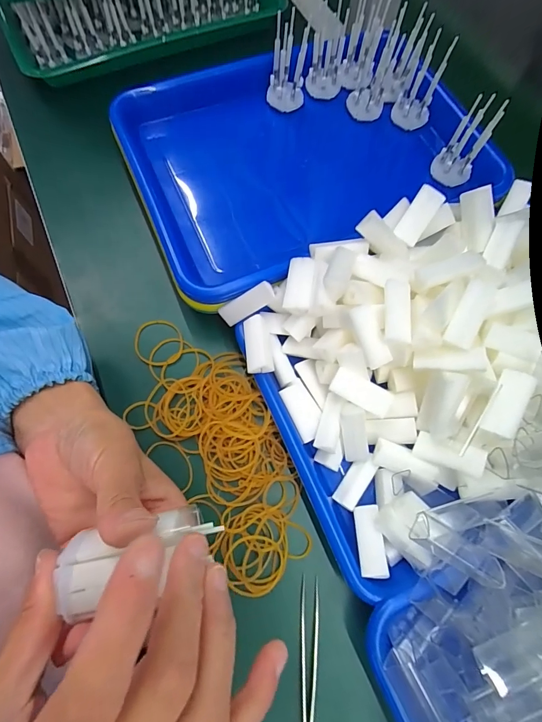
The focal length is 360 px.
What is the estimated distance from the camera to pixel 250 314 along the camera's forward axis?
29.3 centimetres

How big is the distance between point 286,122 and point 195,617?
45.0 centimetres

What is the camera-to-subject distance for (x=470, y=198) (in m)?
0.286

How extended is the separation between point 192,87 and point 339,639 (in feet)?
1.646

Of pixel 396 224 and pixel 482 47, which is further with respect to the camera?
pixel 482 47

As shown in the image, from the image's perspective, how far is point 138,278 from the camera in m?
0.805

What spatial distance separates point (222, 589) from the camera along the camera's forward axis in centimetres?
15.3

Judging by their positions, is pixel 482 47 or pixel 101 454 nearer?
pixel 101 454

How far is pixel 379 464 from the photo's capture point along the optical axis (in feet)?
0.882

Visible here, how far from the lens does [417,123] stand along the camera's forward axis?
382 mm

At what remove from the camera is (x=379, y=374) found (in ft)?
0.949

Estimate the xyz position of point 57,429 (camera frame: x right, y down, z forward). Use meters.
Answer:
(-0.125, 0.040, 0.211)

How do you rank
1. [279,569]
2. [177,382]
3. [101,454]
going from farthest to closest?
[177,382], [279,569], [101,454]

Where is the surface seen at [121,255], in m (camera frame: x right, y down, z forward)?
(-0.313, -0.221, 0.756)

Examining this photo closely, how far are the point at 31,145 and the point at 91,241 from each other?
0.184 m

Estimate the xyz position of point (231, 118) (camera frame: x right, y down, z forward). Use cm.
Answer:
(-4.3, -26.4, 39.3)

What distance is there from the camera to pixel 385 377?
0.951 feet

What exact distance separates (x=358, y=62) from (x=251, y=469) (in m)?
0.441

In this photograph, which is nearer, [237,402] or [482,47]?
[237,402]

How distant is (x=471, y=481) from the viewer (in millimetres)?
246

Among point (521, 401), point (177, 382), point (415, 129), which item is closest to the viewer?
point (521, 401)

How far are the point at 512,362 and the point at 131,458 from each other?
0.820 feet

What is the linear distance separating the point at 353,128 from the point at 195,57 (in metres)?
0.231
